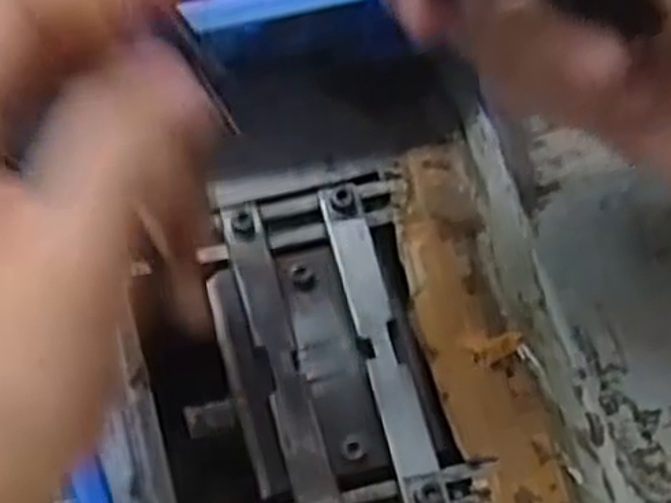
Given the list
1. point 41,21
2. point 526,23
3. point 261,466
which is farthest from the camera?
point 261,466

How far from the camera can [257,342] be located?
334mm

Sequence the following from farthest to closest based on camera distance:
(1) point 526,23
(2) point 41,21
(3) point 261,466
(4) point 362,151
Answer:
(4) point 362,151, (3) point 261,466, (1) point 526,23, (2) point 41,21

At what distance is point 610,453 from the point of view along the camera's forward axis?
1.065 feet

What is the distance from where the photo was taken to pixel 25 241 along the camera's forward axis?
0.719ft

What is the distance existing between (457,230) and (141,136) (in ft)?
0.53

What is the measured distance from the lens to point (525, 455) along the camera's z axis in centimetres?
33.5

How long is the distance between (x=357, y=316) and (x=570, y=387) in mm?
74

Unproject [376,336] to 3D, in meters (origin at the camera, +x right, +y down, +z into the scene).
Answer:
(0.014, 0.029, 0.339)

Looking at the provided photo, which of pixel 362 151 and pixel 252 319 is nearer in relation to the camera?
pixel 252 319

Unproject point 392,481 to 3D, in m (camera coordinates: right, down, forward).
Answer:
(0.019, 0.076, 0.327)

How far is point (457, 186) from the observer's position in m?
0.36

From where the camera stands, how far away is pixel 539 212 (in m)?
0.35

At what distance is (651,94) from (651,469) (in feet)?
0.41

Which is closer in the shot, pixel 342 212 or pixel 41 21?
pixel 41 21

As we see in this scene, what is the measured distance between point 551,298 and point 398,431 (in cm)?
6.8

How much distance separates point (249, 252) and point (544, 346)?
10.5 cm

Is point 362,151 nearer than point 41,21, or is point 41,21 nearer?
point 41,21

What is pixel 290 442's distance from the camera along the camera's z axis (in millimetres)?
323

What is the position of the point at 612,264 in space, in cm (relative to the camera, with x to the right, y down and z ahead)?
(9.3, 0.5, 34.8)

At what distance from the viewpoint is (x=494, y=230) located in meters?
0.36

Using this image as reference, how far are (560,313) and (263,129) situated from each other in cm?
12.3

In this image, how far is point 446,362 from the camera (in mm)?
346
